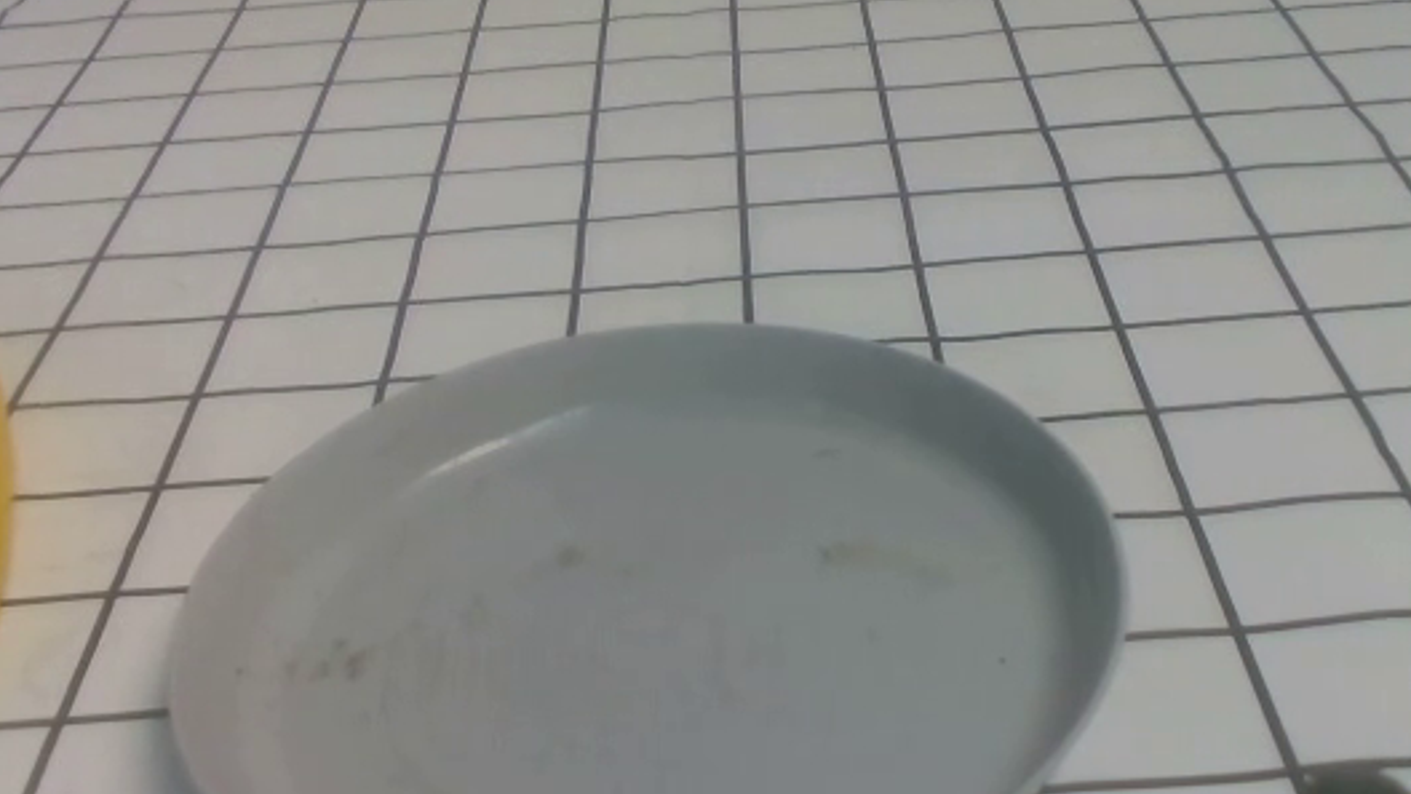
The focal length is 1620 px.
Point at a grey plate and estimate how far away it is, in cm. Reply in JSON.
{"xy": [650, 642], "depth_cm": 33.5}
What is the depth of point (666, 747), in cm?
31.2
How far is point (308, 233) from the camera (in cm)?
48.7
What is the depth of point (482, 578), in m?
0.355
